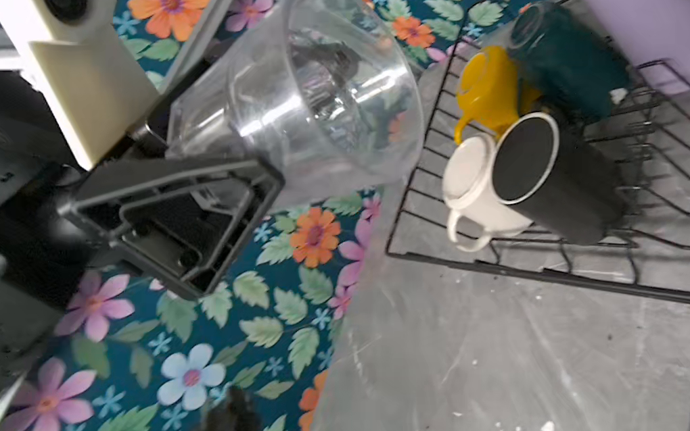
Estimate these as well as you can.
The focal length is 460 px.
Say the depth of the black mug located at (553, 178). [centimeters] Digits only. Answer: 32.3
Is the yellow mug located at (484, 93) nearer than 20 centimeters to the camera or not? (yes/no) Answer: no
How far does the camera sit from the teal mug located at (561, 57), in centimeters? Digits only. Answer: 36.6
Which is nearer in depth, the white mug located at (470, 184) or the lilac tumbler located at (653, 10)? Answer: lilac tumbler
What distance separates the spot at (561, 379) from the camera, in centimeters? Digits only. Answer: 39.2
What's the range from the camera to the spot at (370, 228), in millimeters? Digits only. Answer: 959
